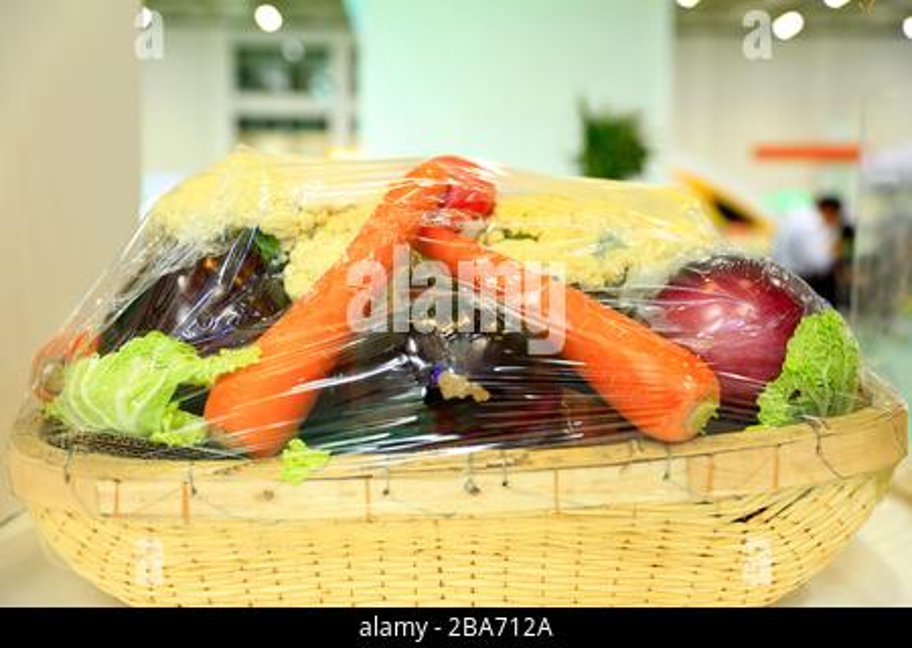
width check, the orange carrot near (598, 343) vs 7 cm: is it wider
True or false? false
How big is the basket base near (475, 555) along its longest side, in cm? That's around 47.3 cm.
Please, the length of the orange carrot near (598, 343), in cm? Best guess, 20.1 cm.
